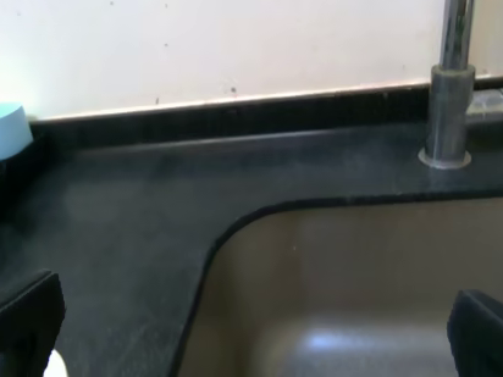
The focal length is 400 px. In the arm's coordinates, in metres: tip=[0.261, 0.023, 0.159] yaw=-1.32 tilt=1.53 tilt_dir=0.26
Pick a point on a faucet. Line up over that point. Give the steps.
Faucet: at (462, 107)
Spot straight below the gripper: below the image
Error right in the image ≈ 0.171 m
Error up in the image ≈ 0.282 m
Image right, in the arm's axes = (cos(yaw), sin(yaw)) = (cos(-1.32), sin(-1.32)) = (0.248, -0.969)
Image up, in the arm's axes = (-sin(yaw), cos(yaw)) = (0.969, 0.248)
Move = error right × image right + error up × image up = 0.171 × (0.248, -0.969) + 0.282 × (0.969, 0.248) = (0.316, -0.096) m
Goal = tip + move = (0.261, 0.023) + (0.316, -0.096) = (0.577, -0.073) m
Distance to move = √(0.316² + (-0.096)²) = 0.330 m
Lined up before moving (within 0.02 m)? 0.330 ≥ 0.02, so no
